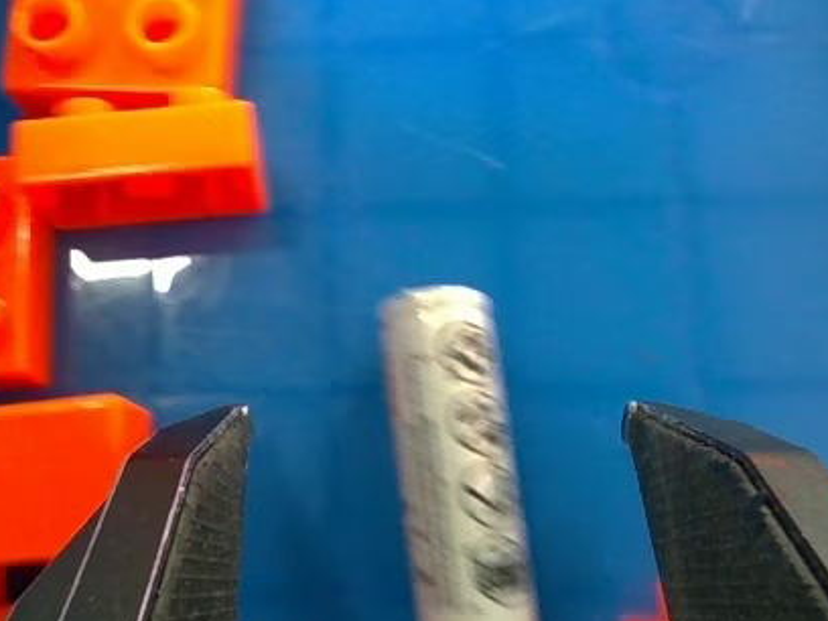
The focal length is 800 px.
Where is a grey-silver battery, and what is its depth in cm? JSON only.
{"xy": [463, 486], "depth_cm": 10.6}
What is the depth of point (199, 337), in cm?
12.8
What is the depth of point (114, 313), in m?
0.128
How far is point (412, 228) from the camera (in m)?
0.132
